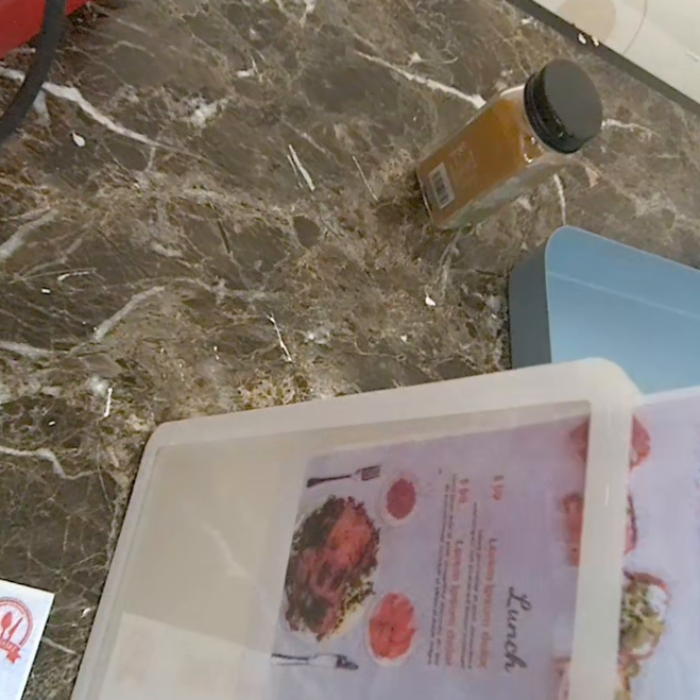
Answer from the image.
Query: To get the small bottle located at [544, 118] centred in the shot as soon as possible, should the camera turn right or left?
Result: Right.
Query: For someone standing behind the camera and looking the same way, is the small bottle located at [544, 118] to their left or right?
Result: Right.
